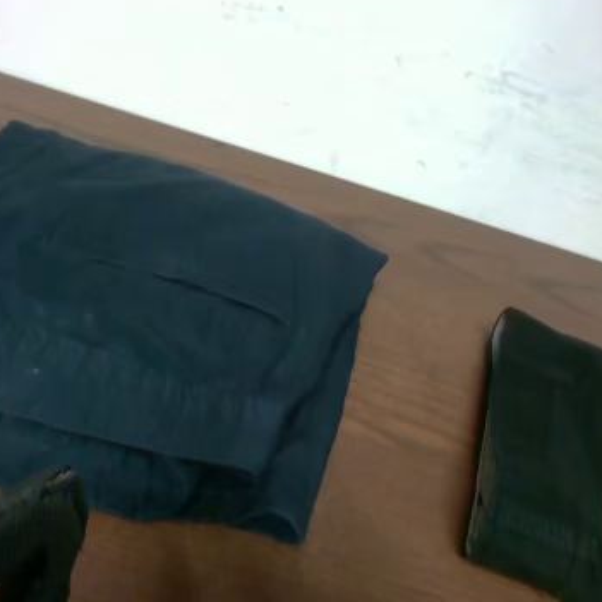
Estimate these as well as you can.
> Pushing the garment located at [83, 311] rightward: does that bring it nearer the image centre?
Yes.
> If an object at the centre and the garment located at [83, 311] were listed from right to left, would the garment located at [83, 311] be listed after or before the centre object?
After.
> Suppose I mirror this picture across its vertical axis. Would the cloth located at [590, 405] then appear on the right or left?
Left.
